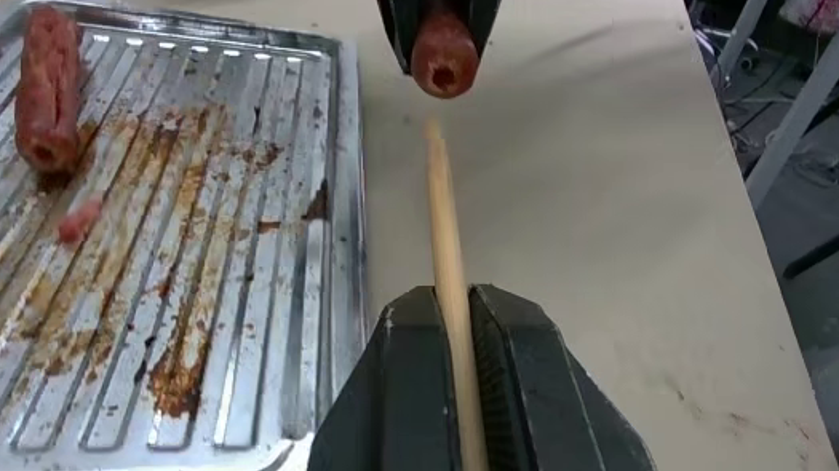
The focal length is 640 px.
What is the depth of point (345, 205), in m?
0.186
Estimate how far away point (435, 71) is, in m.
0.158
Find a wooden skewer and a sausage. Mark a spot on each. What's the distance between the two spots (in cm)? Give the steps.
Wooden skewer: pixel (445, 227), depth: about 12.9 cm
Sausage: pixel (445, 51), depth: about 15.2 cm
Offset in the image plane: about 4.4 cm
Depth offset = 15.2 - 12.9 = 2.3 cm
Distance = sqrt(offset in the image plane^2 + depth offset^2) = sqrt(4.4^2 + 2.3^2) = 5.0 cm
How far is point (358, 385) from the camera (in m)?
0.075
